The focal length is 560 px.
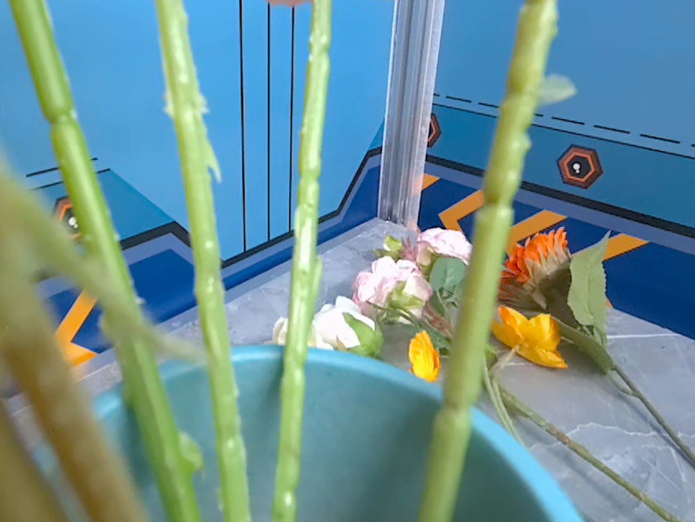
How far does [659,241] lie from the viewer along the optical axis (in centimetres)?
62.9

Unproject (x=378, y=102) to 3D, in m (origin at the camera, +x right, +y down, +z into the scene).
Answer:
(0.034, -0.195, 0.720)

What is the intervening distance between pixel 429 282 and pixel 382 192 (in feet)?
0.832

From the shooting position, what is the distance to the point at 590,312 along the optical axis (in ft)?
1.771

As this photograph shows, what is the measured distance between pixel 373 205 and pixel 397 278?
28.1 cm

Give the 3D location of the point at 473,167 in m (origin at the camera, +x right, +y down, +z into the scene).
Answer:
(0.155, -0.115, 0.734)

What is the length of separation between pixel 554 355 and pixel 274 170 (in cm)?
32.3

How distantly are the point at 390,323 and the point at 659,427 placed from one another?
216 mm

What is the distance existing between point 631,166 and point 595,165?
35 mm

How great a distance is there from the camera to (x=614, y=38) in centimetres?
59.3

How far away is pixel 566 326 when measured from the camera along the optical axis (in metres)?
0.497

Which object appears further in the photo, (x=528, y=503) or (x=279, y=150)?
(x=279, y=150)

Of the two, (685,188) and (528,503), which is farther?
(685,188)

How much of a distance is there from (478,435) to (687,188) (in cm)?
61.0

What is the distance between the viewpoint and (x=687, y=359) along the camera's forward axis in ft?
1.772

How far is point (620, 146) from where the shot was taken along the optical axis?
622mm

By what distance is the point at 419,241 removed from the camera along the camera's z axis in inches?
23.24

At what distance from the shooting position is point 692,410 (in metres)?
0.483

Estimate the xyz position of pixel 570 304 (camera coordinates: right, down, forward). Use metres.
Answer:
(0.191, 0.033, 0.525)

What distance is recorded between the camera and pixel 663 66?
57.6 cm
